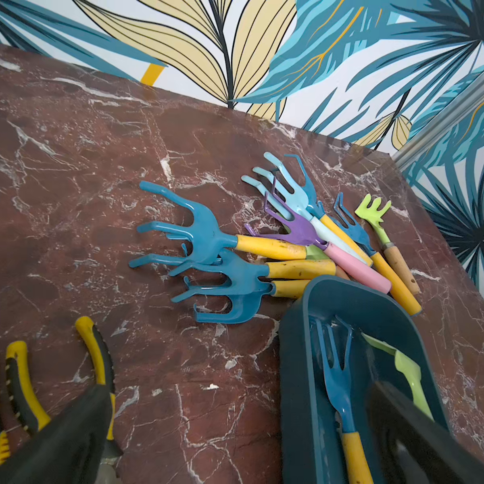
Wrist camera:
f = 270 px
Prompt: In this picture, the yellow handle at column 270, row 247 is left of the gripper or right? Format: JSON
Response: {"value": "right"}

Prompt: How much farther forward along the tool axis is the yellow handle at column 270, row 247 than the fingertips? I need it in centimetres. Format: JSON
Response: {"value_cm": 23.4}

